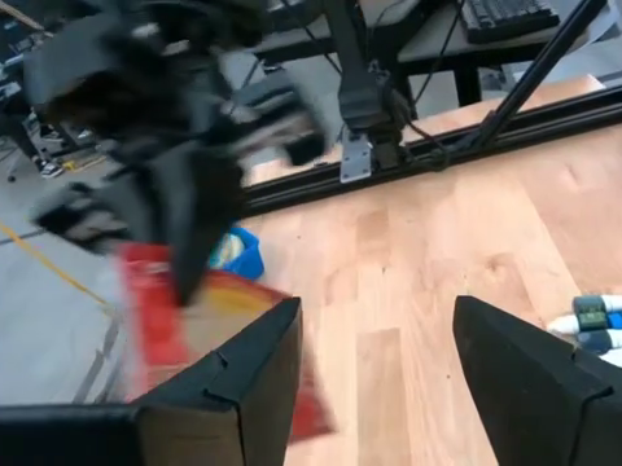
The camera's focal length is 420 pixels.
How far does the camera sit from point (x=503, y=48)?
A. 0.741 meters
B. 1.553 meters
Answer:
A. 0.741 meters
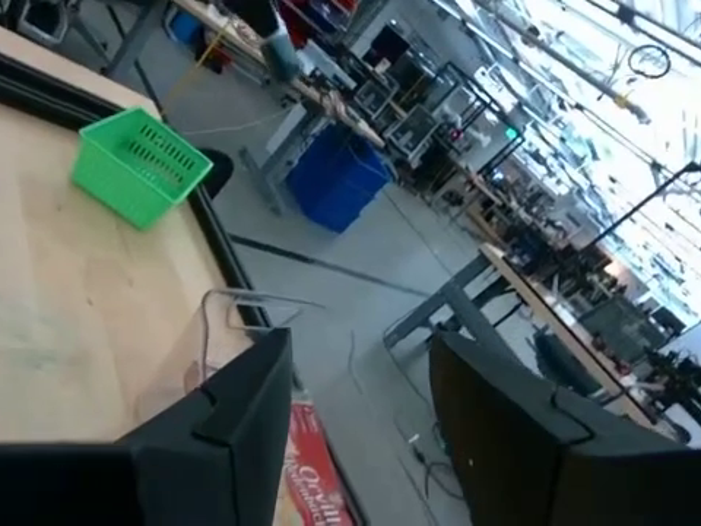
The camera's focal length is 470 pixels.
How far does the camera sit from point (x=567, y=110)?
A. 4.613 meters
B. 9.369 meters
C. 2.271 meters
Answer:
A. 4.613 meters
